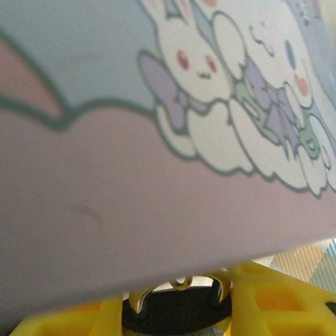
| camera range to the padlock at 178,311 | 77 mm |
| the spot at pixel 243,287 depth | 72 mm |
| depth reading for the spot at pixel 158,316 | 76 mm |
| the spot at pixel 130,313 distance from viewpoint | 75 mm |
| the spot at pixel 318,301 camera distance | 63 mm |
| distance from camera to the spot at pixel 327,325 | 55 mm |
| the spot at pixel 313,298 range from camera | 64 mm |
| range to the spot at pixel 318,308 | 61 mm |
